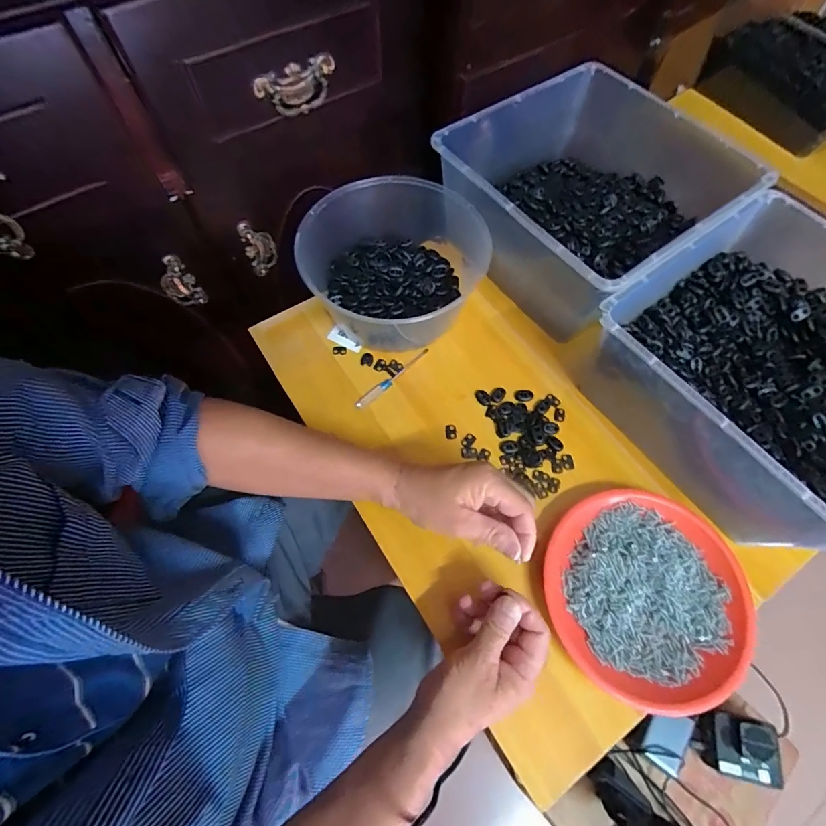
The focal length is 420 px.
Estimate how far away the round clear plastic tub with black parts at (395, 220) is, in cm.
55.0
